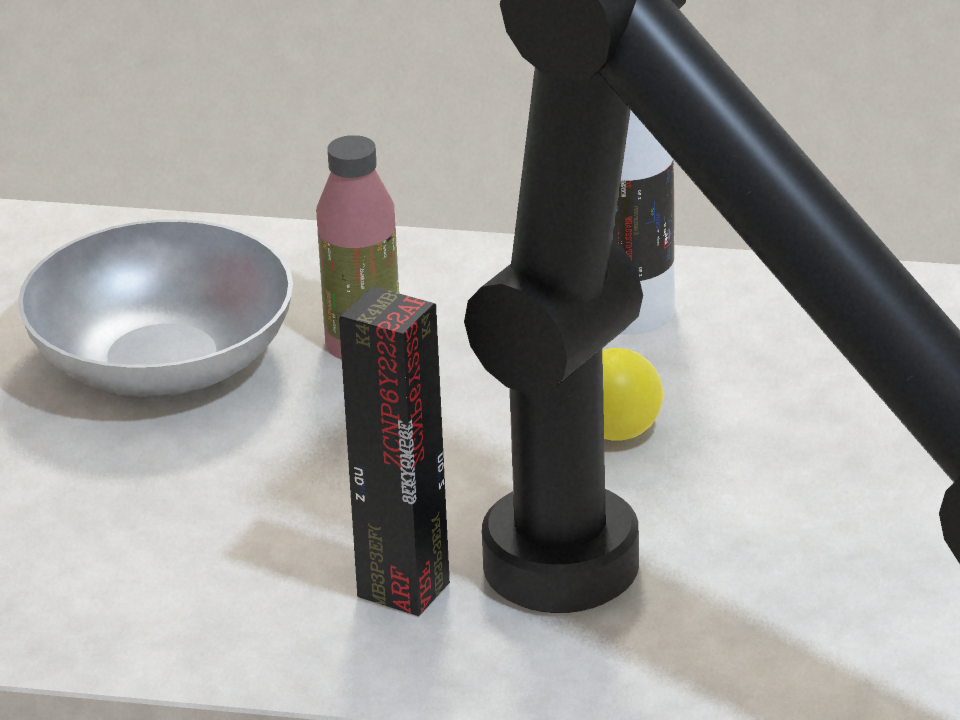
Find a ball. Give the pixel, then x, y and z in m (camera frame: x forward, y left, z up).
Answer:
(629,394), at (2.276, -0.090, -0.021)

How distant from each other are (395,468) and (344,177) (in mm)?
278

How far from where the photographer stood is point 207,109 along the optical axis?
12.751 feet

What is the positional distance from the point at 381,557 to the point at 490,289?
0.19 metres

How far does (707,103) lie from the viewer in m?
1.93

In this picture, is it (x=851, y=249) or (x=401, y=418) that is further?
(x=401, y=418)

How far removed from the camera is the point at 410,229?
99.46 inches

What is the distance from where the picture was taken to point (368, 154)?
2326 millimetres

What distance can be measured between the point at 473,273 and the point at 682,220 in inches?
47.80

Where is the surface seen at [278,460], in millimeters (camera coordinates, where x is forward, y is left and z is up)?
(2307, 124, -62)

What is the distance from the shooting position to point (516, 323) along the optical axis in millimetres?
2071

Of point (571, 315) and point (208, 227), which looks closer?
point (571, 315)

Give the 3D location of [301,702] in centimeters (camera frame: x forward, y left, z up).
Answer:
(210.9, 10.0, -19.2)

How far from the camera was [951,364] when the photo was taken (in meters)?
1.90

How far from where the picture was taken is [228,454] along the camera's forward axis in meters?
2.31

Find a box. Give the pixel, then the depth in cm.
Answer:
(395,449), 211.0 cm

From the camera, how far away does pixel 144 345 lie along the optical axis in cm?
241.2

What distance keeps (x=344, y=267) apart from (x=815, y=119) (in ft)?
5.06

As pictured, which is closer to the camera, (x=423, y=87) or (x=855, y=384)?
(x=855, y=384)
